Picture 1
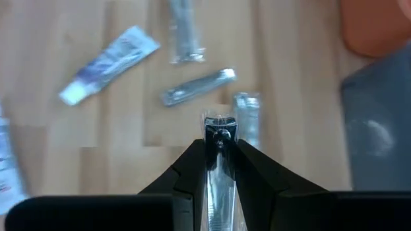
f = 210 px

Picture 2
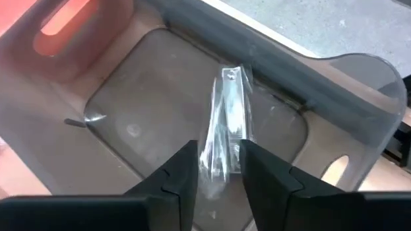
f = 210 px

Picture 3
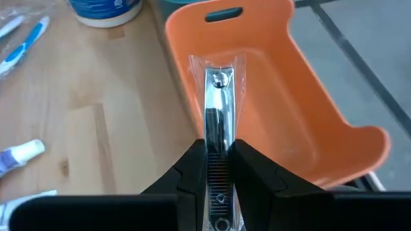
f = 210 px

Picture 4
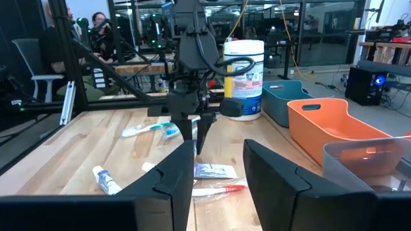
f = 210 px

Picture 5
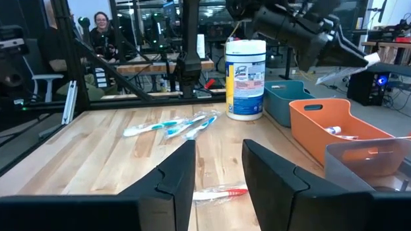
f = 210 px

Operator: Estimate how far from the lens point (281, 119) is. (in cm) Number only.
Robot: 55.8
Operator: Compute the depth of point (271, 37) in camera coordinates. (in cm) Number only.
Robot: 40.4
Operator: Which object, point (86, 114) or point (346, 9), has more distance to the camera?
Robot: point (346, 9)
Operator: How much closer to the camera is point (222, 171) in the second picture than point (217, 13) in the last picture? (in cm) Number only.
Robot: 370.3
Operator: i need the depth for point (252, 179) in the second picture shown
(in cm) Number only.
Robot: 8.6
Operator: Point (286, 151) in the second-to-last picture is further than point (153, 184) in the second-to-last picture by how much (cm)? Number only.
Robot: 38.3
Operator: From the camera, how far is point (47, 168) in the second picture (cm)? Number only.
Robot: 19.0
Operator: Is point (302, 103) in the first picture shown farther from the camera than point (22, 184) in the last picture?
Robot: No.
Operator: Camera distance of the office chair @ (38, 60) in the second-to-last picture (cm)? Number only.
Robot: 187.3
